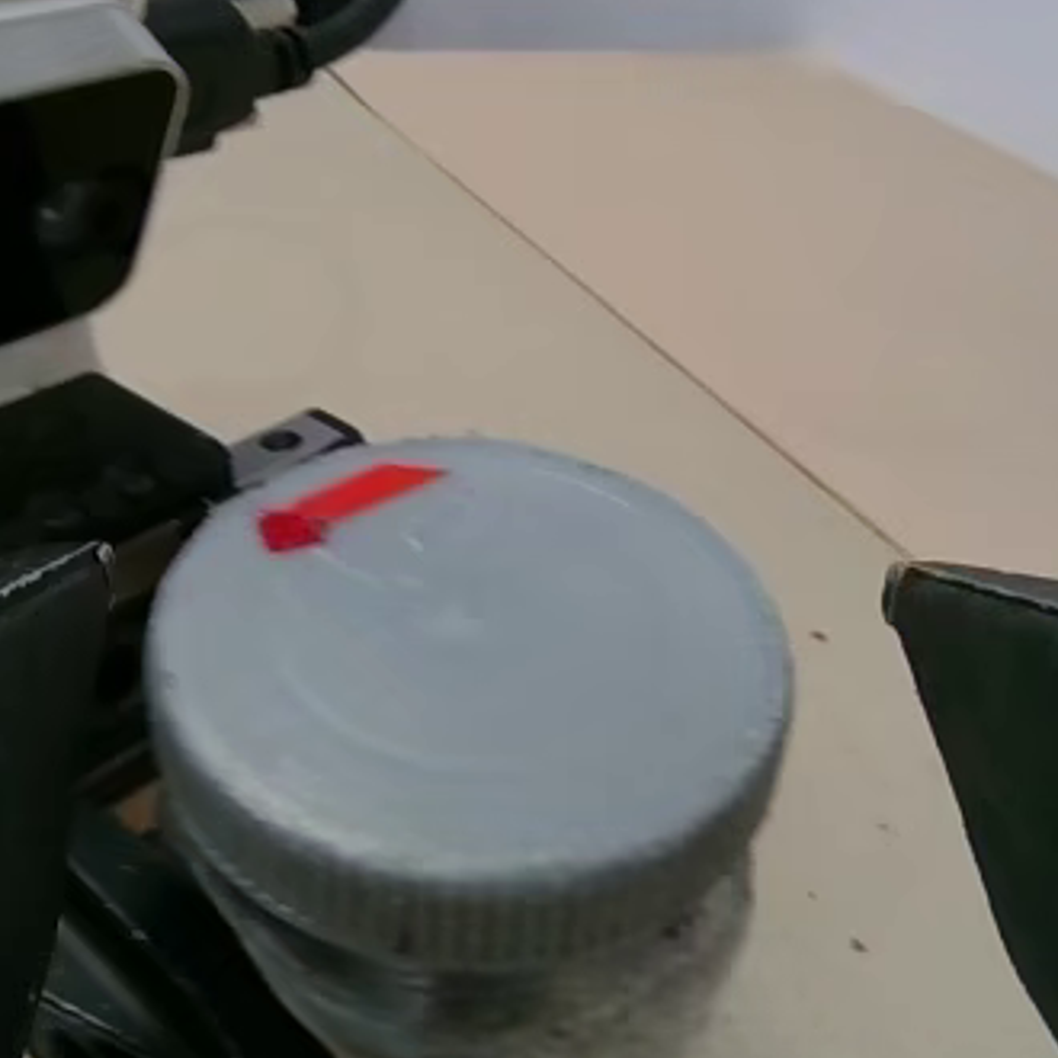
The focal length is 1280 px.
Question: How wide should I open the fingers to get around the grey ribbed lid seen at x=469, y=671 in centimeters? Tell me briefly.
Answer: 4.7 cm or so.

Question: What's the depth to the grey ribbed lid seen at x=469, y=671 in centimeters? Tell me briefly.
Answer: Its depth is about 9.5 cm.

